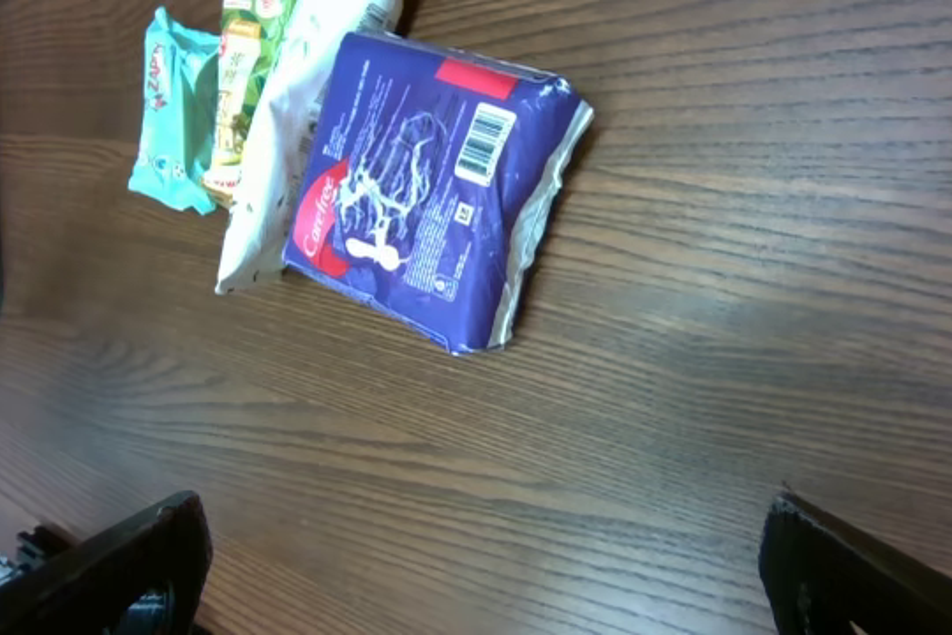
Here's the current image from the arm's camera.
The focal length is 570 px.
From the hand camera, give the purple pack near column 425, row 186's vertical offset from the gripper centerline.
Answer: up 1.7 cm
Left or right of the gripper: the purple pack near column 425, row 186?
[A] right
[B] left
Answer: B
Does the TCP fall short of the purple pack near column 425, row 186 after 9 cm along its heading?
[A] Yes
[B] No
Answer: A
